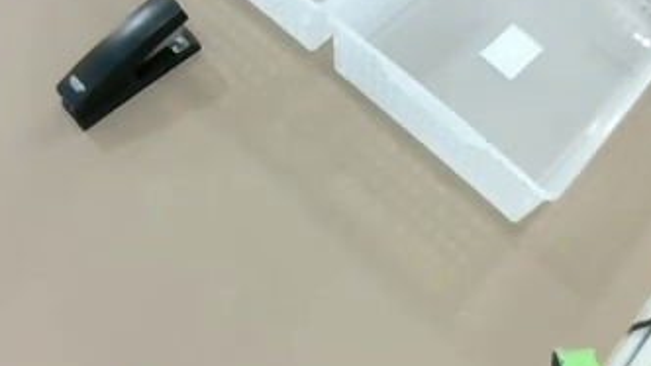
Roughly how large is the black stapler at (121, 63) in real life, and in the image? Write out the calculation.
True size ≈ 11.4 cm
Edges: (64, 107), (184, 16)
Apparent size = √((184 − 64)² + (107 − 16)²) = 151 px
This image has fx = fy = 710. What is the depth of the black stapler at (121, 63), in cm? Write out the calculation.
Distance from the camera = focal length × true size ÷ apparent size = 710 × 11.4 ÷ 151 = 53.6 cm
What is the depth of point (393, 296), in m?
0.501
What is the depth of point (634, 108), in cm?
58.1
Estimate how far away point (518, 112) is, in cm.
56.8
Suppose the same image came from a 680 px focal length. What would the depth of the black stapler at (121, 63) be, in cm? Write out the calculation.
Distance from the camera = focal length × true size ÷ apparent size = 680 × 11.4 ÷ 151 = 51.3 cm
